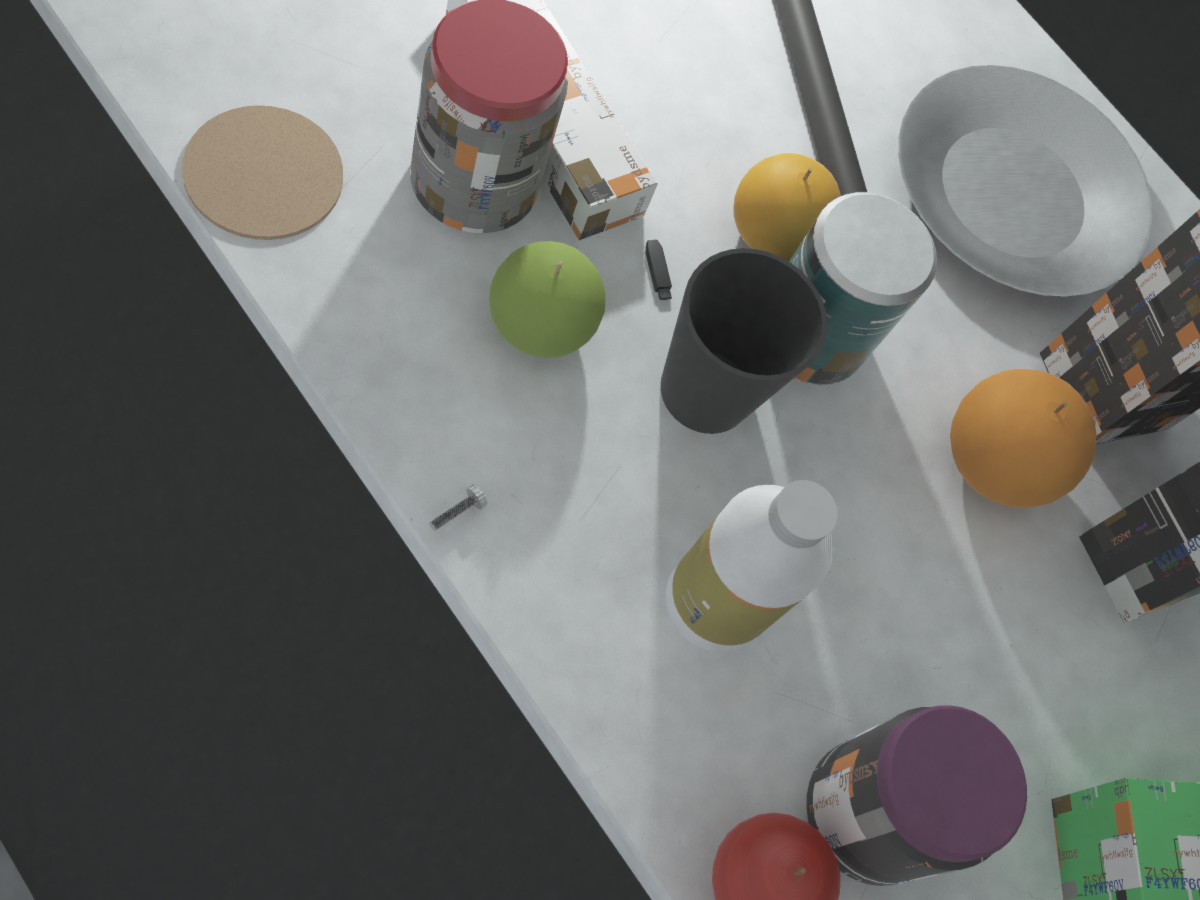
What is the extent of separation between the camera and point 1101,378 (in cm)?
80.4

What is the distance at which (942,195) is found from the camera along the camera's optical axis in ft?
2.913

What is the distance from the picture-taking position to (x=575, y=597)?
0.724 metres

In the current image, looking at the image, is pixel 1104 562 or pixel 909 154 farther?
pixel 909 154

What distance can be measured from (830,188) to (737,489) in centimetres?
19.8

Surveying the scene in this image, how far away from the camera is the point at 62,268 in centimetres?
154.2

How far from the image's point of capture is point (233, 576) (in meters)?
1.439

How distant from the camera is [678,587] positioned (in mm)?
710

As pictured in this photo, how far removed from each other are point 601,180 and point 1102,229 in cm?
36.6

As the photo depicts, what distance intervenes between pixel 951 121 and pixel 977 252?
11.0 centimetres

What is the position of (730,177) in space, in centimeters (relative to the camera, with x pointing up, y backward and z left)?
(18.2, -86.3, -8.7)

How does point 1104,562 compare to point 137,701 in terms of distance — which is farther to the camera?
point 137,701

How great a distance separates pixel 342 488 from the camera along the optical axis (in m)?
1.506

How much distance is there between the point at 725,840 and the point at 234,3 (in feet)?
1.967

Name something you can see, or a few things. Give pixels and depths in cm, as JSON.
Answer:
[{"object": "plate", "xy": [1025, 180], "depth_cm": 91.1}, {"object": "can", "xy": [863, 277], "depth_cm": 71.6}]

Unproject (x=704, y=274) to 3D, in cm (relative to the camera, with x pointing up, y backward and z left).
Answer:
(9.8, -71.9, -5.8)

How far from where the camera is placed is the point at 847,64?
925 millimetres

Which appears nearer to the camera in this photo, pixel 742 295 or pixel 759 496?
pixel 759 496
